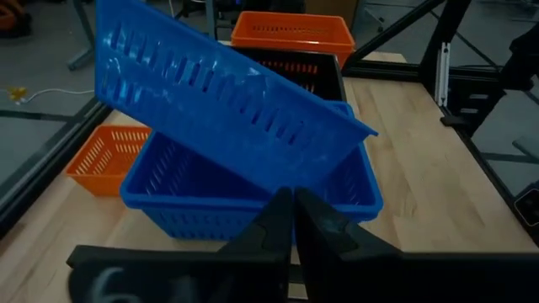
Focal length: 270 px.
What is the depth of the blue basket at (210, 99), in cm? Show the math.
Actual span ≈ 13.9 cm
Edges: (97, 38), (335, 167)
Span in pixels = √((335 - 97)² + (167 - 38)²) = 271 px
Depth = focal length × actual span / span in pixels = 270 × 13.9 / 271 = 13.8 cm
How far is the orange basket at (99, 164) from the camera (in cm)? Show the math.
Actual span ≈ 11.4 cm
Edges: (88, 190), (120, 126)
Span in pixels = √((120 - 88)² + (190 - 126)²) = 72 px
Depth = focal length × actual span / span in pixels = 270 × 11.4 / 72 = 42.8 cm
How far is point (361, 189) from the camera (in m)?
0.17
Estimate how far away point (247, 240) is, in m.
0.06
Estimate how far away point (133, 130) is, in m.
0.45
